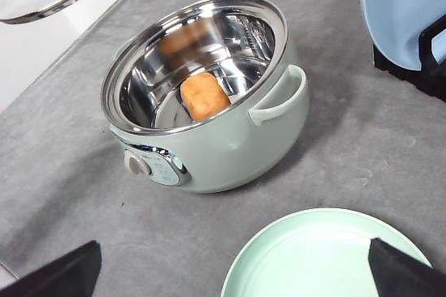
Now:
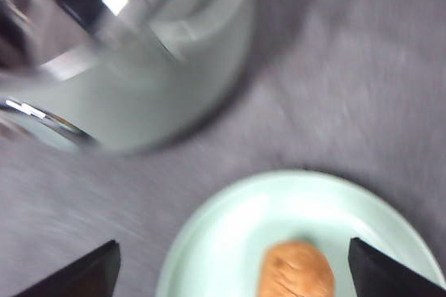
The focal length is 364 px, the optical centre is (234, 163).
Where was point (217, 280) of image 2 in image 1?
[266, 286]
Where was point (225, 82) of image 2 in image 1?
[285, 148]
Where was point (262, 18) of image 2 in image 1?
[312, 115]
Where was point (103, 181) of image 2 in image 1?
[185, 214]
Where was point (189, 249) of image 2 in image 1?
[247, 259]
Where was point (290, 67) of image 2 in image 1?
[331, 146]
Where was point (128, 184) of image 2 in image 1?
[204, 217]
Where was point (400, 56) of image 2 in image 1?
[411, 142]
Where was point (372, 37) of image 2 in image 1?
[391, 130]
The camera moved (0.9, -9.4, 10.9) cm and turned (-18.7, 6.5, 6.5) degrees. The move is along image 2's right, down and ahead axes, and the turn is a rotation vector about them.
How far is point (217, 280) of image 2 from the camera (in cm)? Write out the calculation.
Same point in image 1: (266, 286)
Lens distortion: small
Corrected for the turn = (266, 286) rotated by (18.7, -6.5, -6.5) degrees = (230, 161)
Parallax in y = 161 − 280 = -119 px
Pixels from centre = 161 − 163 = -2 px
Depth = (focal length × move down − pixels from centre × move ahead) ÷ parallax = (364 × (-9.4) − (-2) × 10.9) ÷ (-119) = (-3421.6 − (-21.8)) ÷ (-119) = -3399.8 ÷ (-119) = 28.6 cm
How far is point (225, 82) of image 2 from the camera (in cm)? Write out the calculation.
Same point in image 1: (285, 148)
Lens distortion: small
Corrected for the turn = (285, 148) rotated by (18.7, -6.5, -6.5) degrees = (236, 20)
Parallax in y = 20 − 82 = -62 px
Pixels from centre = 20 − 163 = -143 px
Depth = (focal length × move down − pixels from centre × move ahead) ÷ parallax = (364 × (-9.4) − (-143) × 10.9) ÷ (-62) = (-3421.6 − (-1558.7)) ÷ (-62) = -1862.9 ÷ (-62) = 30.0 cm
